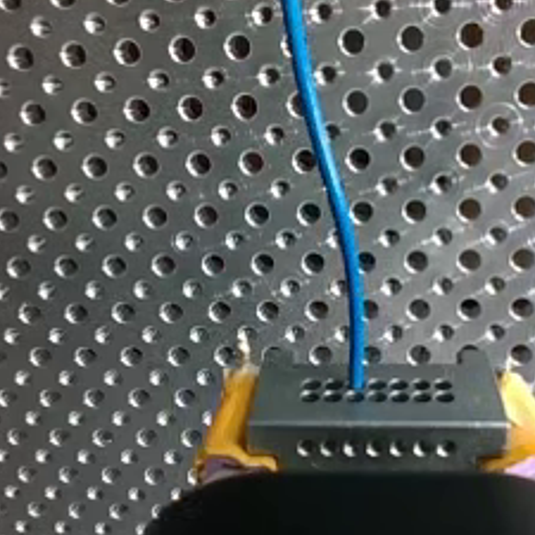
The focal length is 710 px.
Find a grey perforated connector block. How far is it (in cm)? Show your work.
Location: (422, 422)
Endpoints: (250, 411), (502, 411)
Span in pixels = 502 − 250 = 252 px
Real span ≈ 4.4 cm
Depth = focal length × real span ÷ span in pixels = 710 × 4.4 ÷ 252 = 12.4 cm
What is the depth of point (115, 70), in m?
0.26
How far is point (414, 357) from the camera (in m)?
0.29
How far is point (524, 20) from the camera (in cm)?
23.9
